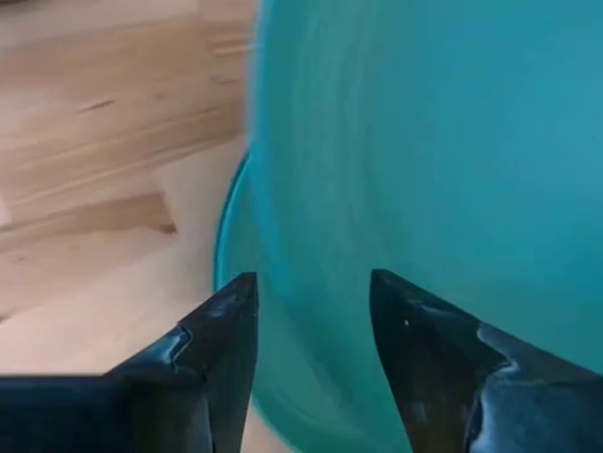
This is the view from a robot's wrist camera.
Give me the depth of the spot at x=212, y=254. Answer in centimeters.
The depth is 23.9cm.
How far from the camera would you say the spot at x=123, y=394 is, in centimeters?
3.5cm.
Which of the spot at x=0, y=115 and the spot at x=436, y=371 is at the greater distance from the camera?
The spot at x=0, y=115, I'd say.
distance camera the spot at x=5, y=244
Answer in centimeters.
Roughly 18.6cm.
